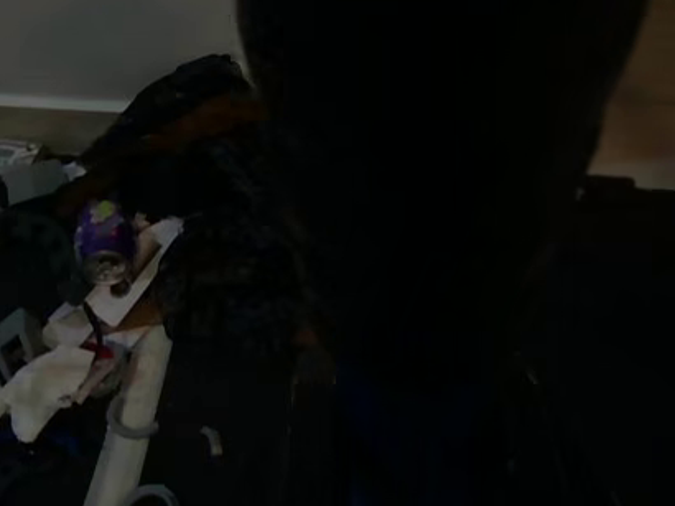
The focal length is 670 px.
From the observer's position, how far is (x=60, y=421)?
44.2 centimetres

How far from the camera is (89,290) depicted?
472mm

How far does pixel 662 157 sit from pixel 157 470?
46.7 centimetres

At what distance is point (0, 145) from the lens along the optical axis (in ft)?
1.82

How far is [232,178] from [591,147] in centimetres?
42.6

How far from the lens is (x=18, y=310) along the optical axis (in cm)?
46.8

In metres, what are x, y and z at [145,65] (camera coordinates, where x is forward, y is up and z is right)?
(0.494, 0.141, -0.145)

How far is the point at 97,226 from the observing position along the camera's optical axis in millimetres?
477

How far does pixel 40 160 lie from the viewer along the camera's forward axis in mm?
553

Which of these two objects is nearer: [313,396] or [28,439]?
[313,396]

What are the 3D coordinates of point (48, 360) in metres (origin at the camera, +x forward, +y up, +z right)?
(0.435, -0.069, -0.187)

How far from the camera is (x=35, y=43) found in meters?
0.49

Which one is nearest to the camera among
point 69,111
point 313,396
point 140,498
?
point 313,396

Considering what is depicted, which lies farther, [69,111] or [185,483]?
[69,111]

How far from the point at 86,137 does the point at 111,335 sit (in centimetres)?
17.8

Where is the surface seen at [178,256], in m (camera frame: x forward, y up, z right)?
(0.473, -0.003, -0.112)

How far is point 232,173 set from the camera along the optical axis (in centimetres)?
46.5

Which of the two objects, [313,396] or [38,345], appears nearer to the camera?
[313,396]

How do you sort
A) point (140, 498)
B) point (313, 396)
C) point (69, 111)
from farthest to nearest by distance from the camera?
point (69, 111) > point (140, 498) > point (313, 396)

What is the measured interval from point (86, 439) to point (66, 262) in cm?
12.5

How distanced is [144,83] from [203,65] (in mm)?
61

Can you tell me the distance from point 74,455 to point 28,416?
0.04 metres

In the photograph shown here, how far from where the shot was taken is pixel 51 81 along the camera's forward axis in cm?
51.7
